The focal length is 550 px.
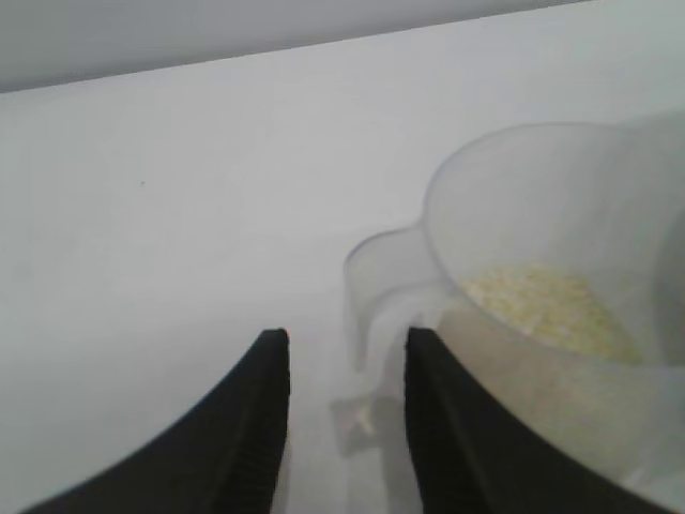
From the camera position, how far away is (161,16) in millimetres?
320

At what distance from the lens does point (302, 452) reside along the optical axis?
164mm

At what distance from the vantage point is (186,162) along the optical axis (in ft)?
0.891

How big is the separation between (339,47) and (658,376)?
26.2cm

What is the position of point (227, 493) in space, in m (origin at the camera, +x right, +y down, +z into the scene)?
(-0.014, 0.029, 0.065)

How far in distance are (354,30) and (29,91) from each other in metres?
0.202

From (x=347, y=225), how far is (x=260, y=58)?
6.44 inches

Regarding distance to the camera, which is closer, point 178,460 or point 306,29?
point 178,460

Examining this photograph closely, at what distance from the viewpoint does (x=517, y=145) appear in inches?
10.55

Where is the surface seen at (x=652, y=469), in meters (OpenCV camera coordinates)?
(0.085, 0.064, 0.156)

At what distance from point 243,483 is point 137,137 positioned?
0.251 metres

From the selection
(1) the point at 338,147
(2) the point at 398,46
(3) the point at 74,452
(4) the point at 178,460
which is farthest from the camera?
(2) the point at 398,46

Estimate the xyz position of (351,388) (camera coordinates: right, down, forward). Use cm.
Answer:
(0.1, 4.7, 17.8)

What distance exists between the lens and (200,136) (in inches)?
11.31

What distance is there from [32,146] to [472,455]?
0.949 feet

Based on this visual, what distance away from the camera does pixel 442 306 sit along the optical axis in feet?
0.651

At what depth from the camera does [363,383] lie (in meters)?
0.178

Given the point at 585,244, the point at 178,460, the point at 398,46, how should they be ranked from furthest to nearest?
the point at 398,46
the point at 585,244
the point at 178,460

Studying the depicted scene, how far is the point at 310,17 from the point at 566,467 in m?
0.333

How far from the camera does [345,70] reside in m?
0.330

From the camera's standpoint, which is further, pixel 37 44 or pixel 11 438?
pixel 37 44

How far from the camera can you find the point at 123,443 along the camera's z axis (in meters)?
0.169

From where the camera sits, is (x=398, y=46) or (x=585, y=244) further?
(x=398, y=46)
